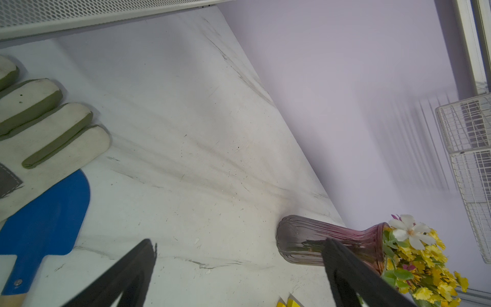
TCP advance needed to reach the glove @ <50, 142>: 128 mm.
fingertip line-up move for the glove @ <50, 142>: 231 mm left, then 3 mm up.
